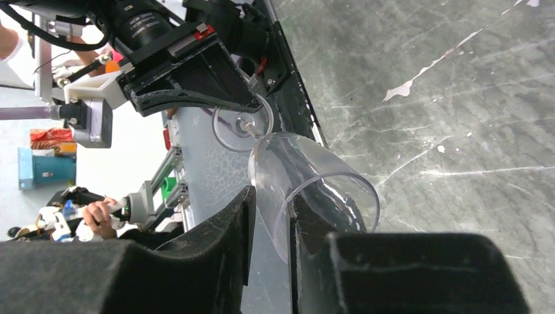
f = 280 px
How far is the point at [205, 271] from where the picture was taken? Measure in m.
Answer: 0.062 metres
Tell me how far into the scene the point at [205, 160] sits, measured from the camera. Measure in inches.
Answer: 28.1 inches
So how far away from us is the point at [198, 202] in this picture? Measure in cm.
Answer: 74.0 centimetres
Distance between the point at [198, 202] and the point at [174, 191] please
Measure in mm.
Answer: 122 millimetres
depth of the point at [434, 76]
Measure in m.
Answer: 0.297 metres
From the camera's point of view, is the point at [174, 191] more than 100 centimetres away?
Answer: nope
